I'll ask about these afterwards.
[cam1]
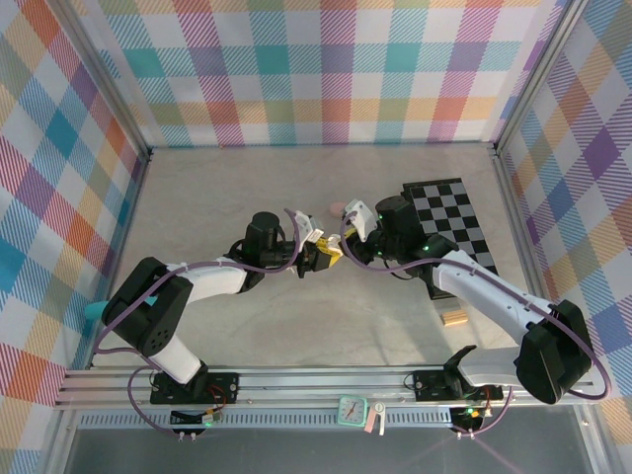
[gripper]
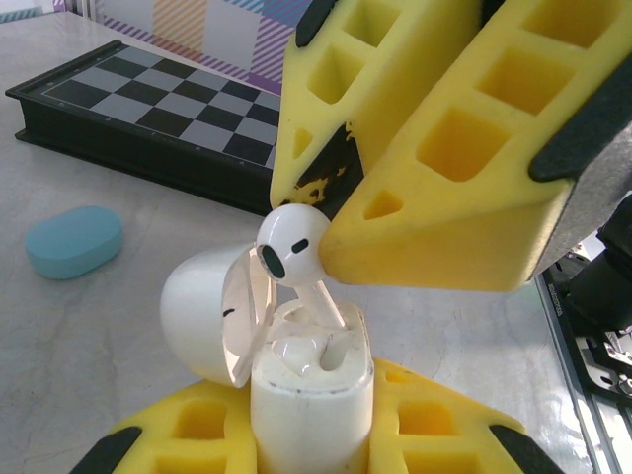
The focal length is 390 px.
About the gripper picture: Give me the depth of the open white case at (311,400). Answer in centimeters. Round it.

Around 5 centimetres

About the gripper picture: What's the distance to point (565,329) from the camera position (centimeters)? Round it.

Around 36 centimetres

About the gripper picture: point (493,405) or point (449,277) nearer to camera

Point (449,277)

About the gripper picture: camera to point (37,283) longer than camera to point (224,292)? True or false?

True

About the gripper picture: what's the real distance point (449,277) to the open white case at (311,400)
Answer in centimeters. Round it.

Around 3 centimetres

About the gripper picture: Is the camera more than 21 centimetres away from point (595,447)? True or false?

True

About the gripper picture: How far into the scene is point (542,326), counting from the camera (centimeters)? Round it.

Around 36 centimetres

